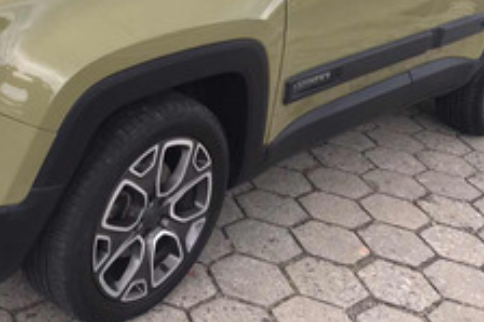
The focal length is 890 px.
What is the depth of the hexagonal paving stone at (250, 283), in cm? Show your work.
Opposite edges: (209, 268), (291, 291)
Real span ≈ 30.5 cm
Span in pixels = √((291 − 209)² + (291 − 268)²) = 85 px
Distance = focal length × real span ÷ span in pixels = 890 × 30.5 ÷ 85 = 319.4 cm
